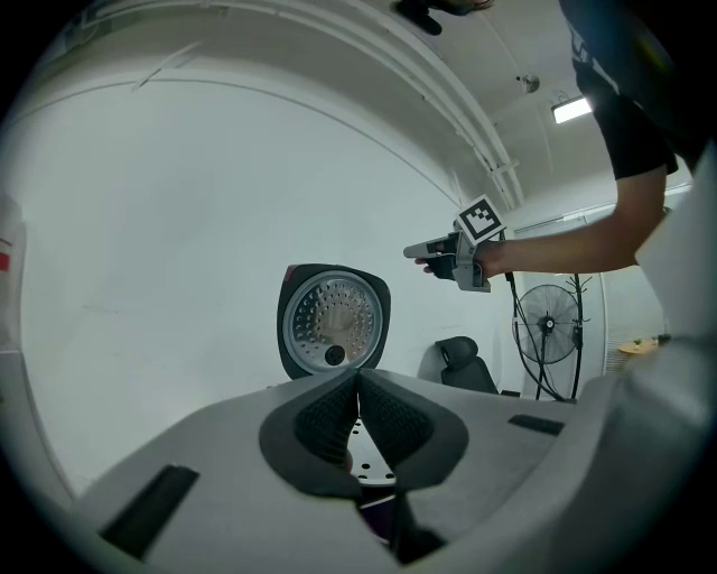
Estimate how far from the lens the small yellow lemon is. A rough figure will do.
I can't answer that: there isn't a small yellow lemon in the photo.
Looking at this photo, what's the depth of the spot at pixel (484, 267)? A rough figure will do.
26 centimetres from the camera.
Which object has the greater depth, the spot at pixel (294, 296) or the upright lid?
Farther: the upright lid
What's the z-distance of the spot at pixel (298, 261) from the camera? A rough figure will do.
Maybe 54 centimetres.
